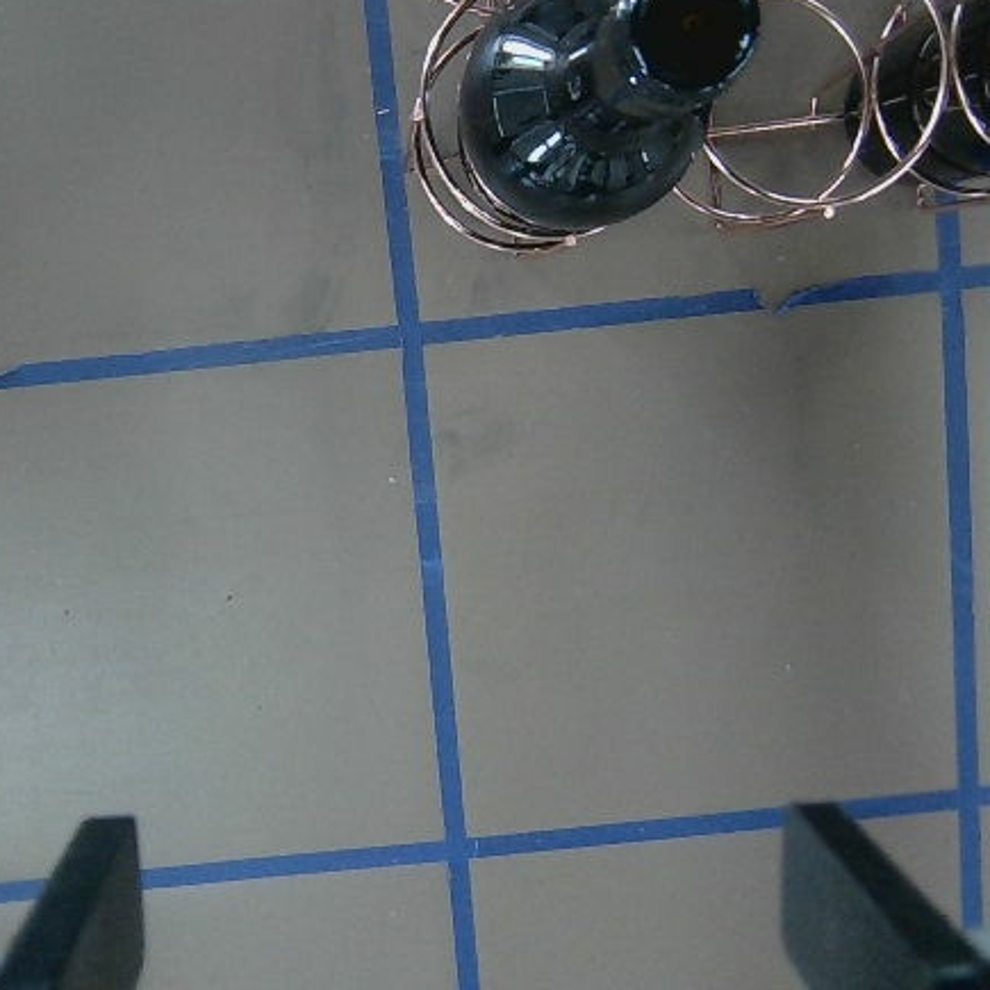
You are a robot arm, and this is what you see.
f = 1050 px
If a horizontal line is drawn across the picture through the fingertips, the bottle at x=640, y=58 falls above it.
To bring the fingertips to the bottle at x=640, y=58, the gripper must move 4.0 cm to the right, 13.0 cm up and 6.1 cm forward.
